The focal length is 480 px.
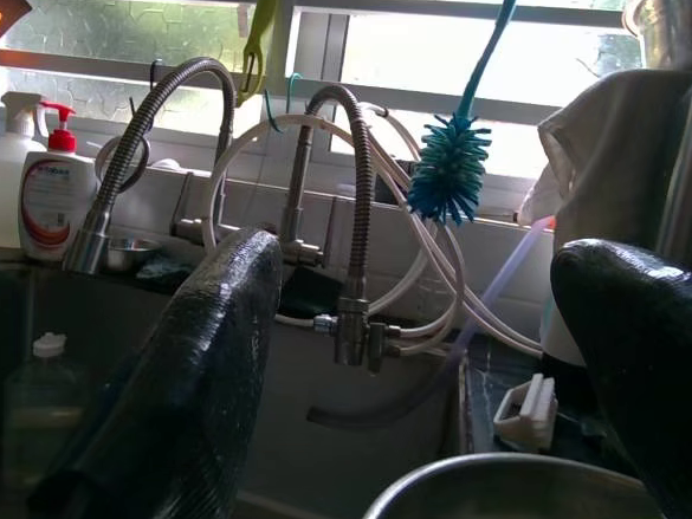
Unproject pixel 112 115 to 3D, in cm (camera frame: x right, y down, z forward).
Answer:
(-32.7, -20.3, 65.6)

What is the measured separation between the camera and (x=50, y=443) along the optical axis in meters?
0.534

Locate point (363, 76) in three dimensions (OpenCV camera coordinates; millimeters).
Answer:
(24, -249, 632)

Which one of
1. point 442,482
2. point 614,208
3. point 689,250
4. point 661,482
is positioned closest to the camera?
point 661,482

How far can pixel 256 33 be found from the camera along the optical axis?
54.8cm

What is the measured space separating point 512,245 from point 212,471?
0.479 m

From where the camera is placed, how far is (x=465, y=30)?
579 mm

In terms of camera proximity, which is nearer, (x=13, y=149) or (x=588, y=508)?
(x=588, y=508)

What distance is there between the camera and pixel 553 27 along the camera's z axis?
0.521 m

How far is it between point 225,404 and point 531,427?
27.7cm

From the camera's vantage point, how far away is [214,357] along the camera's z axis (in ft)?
0.201

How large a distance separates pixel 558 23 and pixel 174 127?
0.531 meters

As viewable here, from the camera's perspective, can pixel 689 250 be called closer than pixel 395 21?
Yes

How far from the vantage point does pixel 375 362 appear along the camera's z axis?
382 mm

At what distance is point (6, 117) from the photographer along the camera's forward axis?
2.031 ft

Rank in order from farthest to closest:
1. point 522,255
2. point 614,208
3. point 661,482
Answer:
point 522,255 → point 614,208 → point 661,482

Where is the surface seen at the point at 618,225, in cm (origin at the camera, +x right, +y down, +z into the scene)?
(20.3, -2.6, 34.7)

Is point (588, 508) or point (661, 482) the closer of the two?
point (661, 482)

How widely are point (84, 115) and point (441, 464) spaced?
2.270ft

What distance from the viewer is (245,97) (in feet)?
1.772

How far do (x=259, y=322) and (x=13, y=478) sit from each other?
0.620m

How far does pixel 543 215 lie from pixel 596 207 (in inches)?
5.32

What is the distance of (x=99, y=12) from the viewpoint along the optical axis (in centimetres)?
70.6
